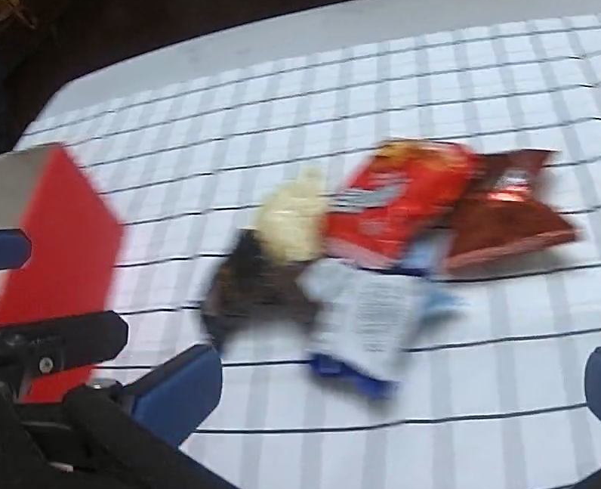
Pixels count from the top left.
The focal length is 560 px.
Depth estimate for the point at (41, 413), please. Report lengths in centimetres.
8 centimetres.
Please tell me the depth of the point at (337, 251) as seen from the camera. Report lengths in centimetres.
36 centimetres.
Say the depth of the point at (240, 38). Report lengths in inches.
25 inches.
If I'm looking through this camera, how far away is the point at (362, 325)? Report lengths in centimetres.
31 centimetres.
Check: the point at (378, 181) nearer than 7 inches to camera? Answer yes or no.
No.
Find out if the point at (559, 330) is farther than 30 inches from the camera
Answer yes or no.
No.
